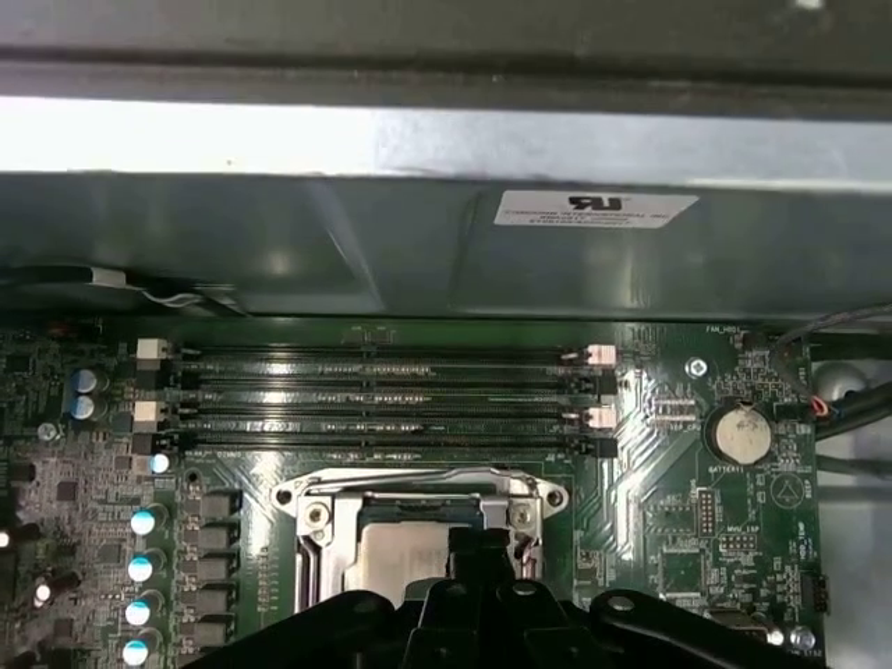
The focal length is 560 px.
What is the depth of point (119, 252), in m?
0.13
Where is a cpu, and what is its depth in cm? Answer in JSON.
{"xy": [383, 565], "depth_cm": 18.2}
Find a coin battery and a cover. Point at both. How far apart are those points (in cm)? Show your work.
Coin battery: pixel (736, 432), depth ~ 19.2 cm
Cover: pixel (342, 533), depth ~ 18.4 cm
Offset across the image ~ 14.0 cm
Depth offset = 19.2 - 18.4 = 0.8 cm
Distance = sqrt(offset across the image**2 + depth offset**2) = sqrt(14.0**2 + 0.8**2) = 14.0 cm
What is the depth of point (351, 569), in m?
0.18
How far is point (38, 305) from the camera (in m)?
0.18
